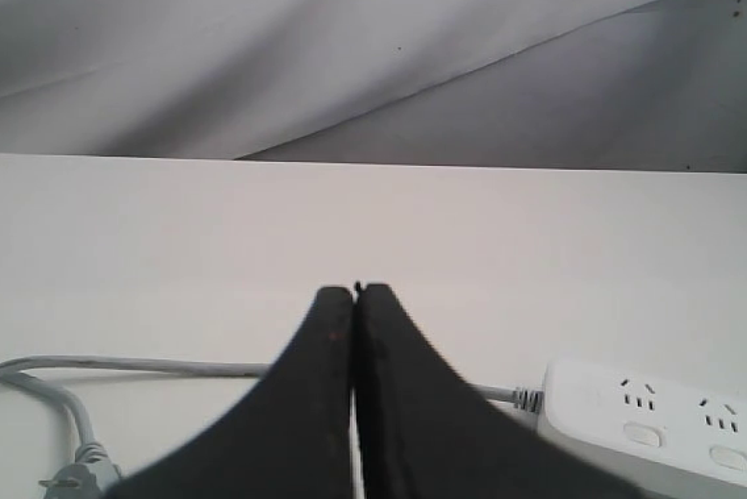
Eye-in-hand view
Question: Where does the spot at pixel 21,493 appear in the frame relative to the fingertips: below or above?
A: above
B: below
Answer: B

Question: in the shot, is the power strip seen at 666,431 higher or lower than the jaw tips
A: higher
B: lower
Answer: B

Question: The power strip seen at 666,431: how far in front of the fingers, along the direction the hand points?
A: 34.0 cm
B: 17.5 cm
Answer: B

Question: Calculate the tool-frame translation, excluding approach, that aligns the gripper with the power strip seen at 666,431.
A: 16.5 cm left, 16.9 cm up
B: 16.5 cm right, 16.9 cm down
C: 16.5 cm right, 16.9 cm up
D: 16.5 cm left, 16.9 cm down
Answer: B

